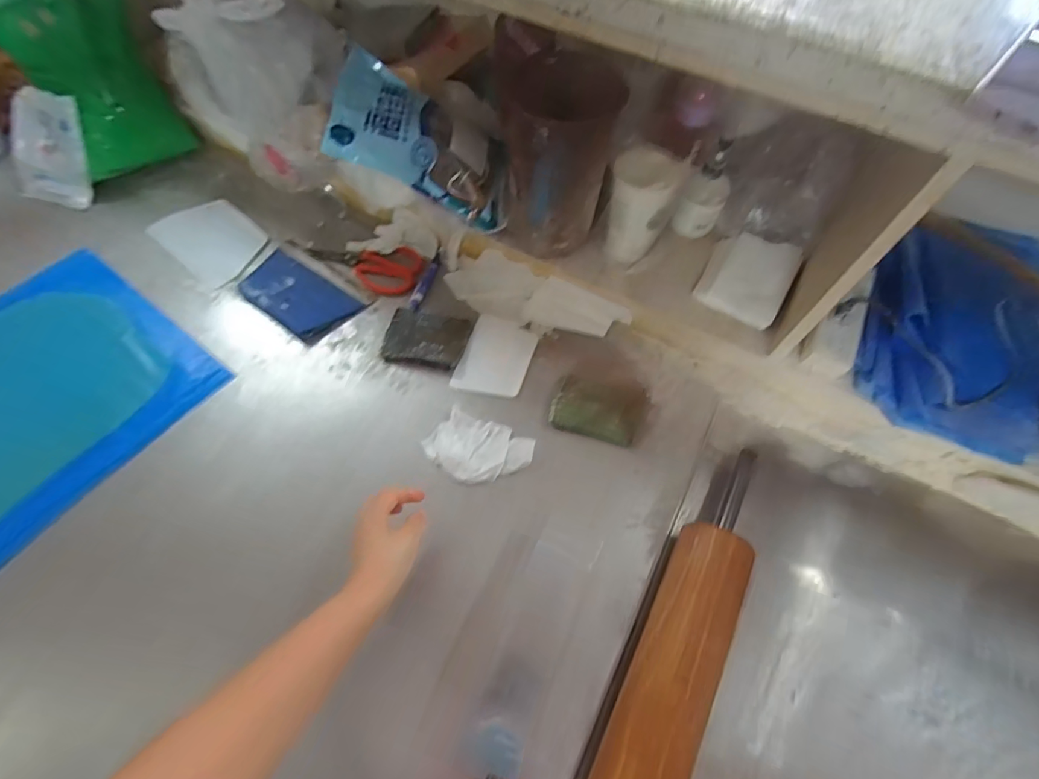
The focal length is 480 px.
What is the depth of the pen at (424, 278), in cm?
75.1
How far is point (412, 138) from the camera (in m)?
0.651
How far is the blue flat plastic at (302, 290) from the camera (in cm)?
72.0
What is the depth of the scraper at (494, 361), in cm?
68.9
